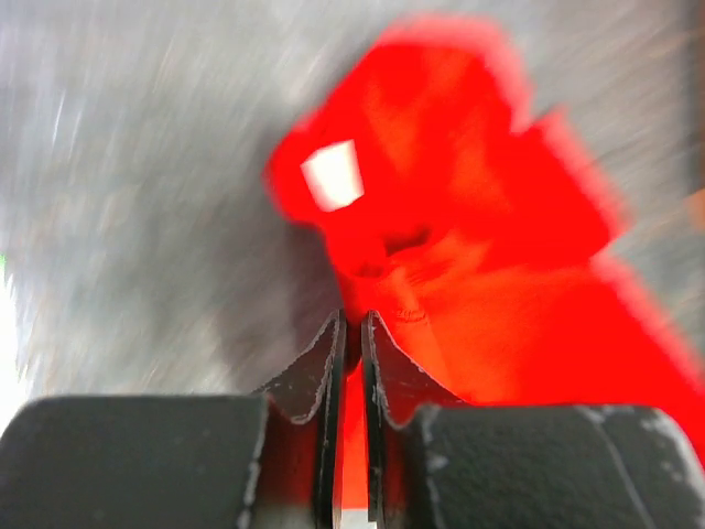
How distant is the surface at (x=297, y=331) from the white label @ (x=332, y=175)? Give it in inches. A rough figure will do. 3
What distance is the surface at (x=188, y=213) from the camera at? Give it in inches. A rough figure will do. 8
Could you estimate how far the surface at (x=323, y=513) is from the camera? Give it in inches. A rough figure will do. 3
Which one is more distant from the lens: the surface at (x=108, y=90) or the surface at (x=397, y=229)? surface at (x=397, y=229)
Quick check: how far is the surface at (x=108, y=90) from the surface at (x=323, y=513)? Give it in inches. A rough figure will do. 8
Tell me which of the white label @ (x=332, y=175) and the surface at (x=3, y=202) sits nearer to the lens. surface at (x=3, y=202)
